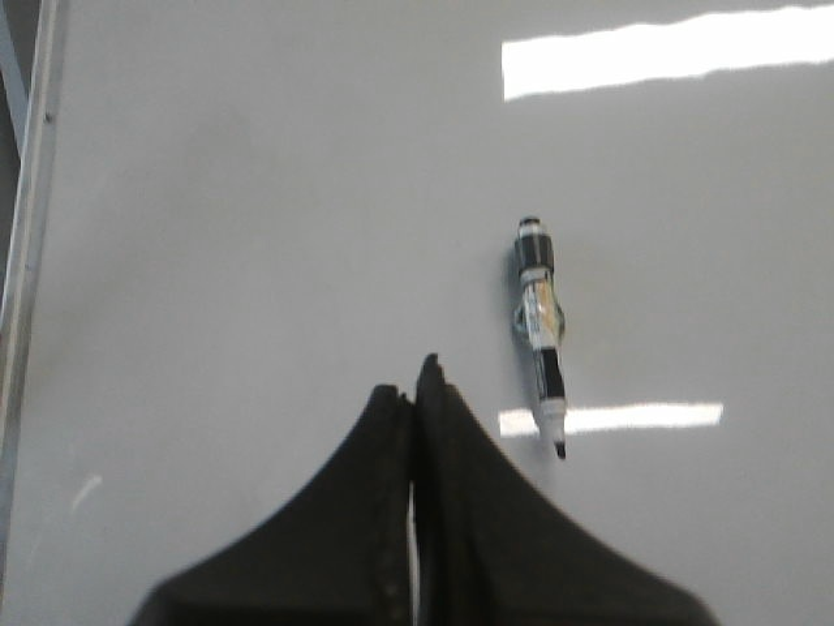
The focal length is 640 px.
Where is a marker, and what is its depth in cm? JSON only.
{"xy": [540, 318], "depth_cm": 36.9}
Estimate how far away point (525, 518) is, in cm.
7.7
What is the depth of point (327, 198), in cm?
42.0
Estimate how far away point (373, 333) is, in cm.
39.3
